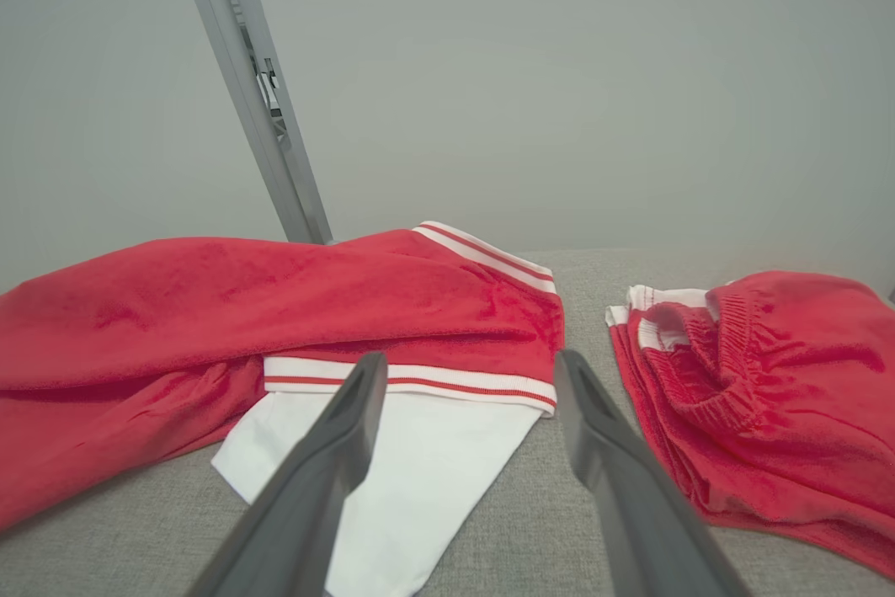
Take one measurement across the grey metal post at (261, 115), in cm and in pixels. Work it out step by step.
Actual size: about 7.5 cm
Edges: (241, 123), (291, 105)
Apparent size = sqrt((291 - 241)^2 + (123 - 105)^2) = 53 px
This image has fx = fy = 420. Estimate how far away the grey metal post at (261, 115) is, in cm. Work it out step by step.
Depth = focal length * actual size / apparent size = 420 * 7.5 / 53 = 59.4 cm
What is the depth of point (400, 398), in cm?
22.4
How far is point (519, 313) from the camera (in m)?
0.260
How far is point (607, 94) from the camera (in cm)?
52.9
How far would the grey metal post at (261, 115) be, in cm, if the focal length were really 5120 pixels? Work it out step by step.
Depth = focal length * actual size / apparent size = 5120 * 7.5 / 53 = 724.5 cm
